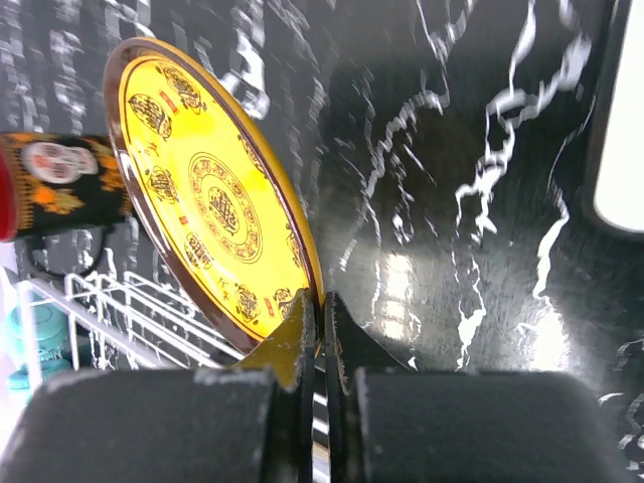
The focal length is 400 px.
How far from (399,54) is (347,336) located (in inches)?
8.44

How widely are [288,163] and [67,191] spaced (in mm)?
227

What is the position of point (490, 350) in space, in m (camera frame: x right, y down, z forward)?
(0.108, 0.069, 0.256)

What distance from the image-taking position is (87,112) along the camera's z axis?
17.82 inches

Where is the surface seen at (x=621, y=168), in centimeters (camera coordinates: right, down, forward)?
(12.1, -3.2, 16.0)

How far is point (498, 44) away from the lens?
220mm

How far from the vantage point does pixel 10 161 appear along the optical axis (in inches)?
13.31

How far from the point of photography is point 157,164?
193mm

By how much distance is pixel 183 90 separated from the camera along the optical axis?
0.15 meters

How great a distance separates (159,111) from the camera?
167 millimetres

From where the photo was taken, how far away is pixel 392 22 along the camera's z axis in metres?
0.25

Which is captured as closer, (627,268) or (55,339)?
(627,268)

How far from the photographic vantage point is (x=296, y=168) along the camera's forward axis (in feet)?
1.02

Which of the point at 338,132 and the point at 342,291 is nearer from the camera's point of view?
the point at 338,132

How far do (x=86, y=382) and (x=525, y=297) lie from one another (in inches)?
9.86

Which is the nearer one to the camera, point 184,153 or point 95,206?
point 184,153

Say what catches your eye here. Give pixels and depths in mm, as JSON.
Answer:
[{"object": "round yellow patterned plate", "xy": [211, 201], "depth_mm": 181}]

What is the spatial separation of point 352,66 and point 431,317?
18.1cm
